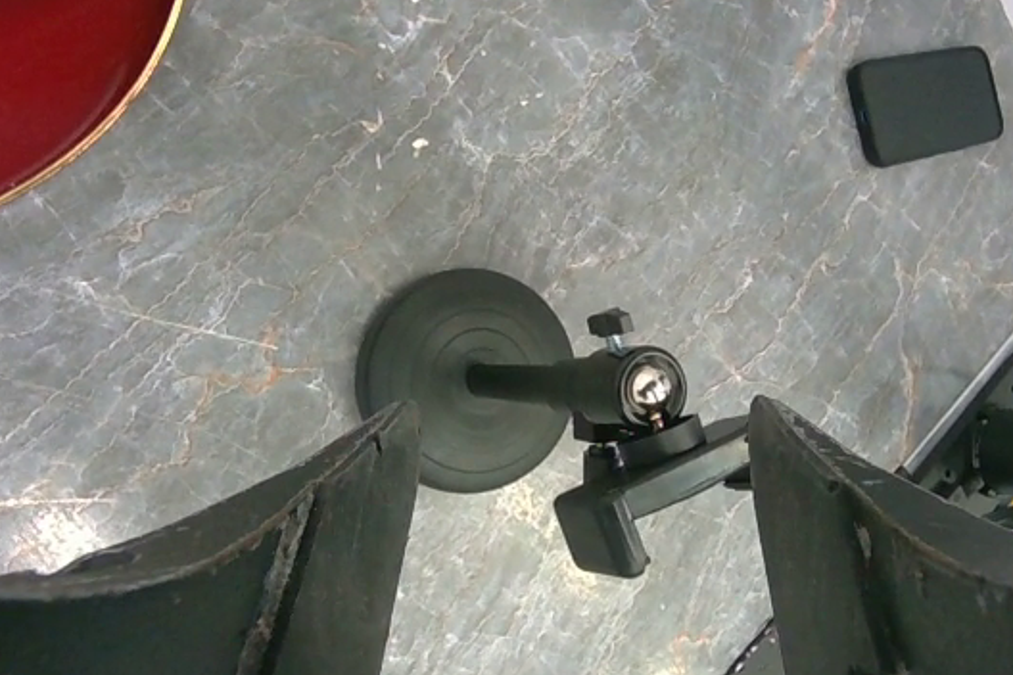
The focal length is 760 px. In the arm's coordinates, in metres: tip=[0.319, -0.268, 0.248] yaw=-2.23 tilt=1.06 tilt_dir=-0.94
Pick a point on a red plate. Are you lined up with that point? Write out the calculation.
Red plate: pixel (68, 43)
Going straight down, the gripper lands at: (370, 410)
Error right in the picture ≈ -0.129 m
Error up in the picture ≈ 0.150 m
Picture right, in the arm's axes = (cos(yaw), sin(yaw)) = (cos(-2.23), sin(-2.23)) = (-0.612, -0.790)
Picture up, in the arm's axes = (-sin(yaw), cos(yaw)) = (0.790, -0.612)
Move = error right · picture right + error up · picture up = -0.129 · (-0.612, -0.790) + 0.150 · (0.790, -0.612) = (0.197, 0.010) m
Target = tip + move = (0.319, -0.268) + (0.197, 0.010) = (0.516, -0.258) m
Length of the move = √(0.197² + 0.010²) = 0.197 m
Lined up (within 0.02 m)? 0.197 ≥ 0.02, so no
